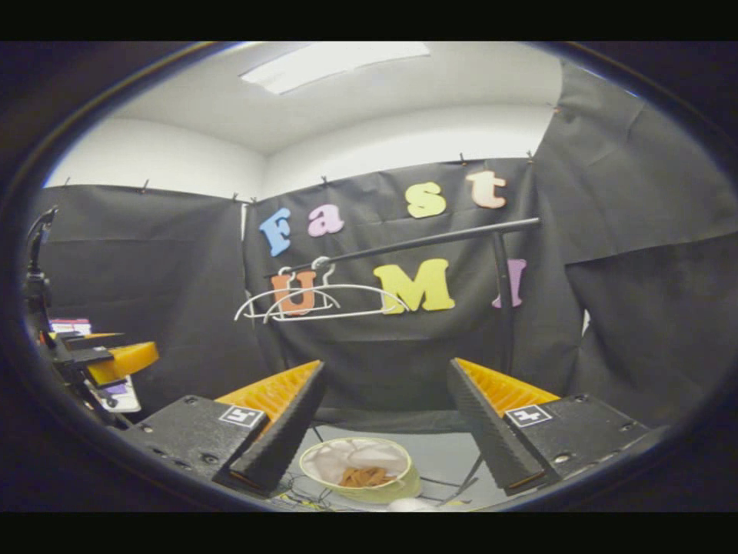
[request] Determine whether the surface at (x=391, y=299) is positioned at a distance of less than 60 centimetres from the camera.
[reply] No.
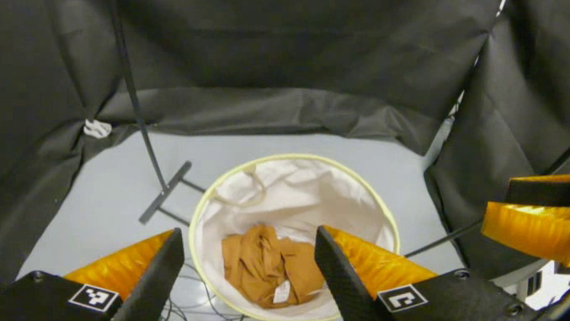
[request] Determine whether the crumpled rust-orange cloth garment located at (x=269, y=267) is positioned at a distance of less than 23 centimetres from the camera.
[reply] No.
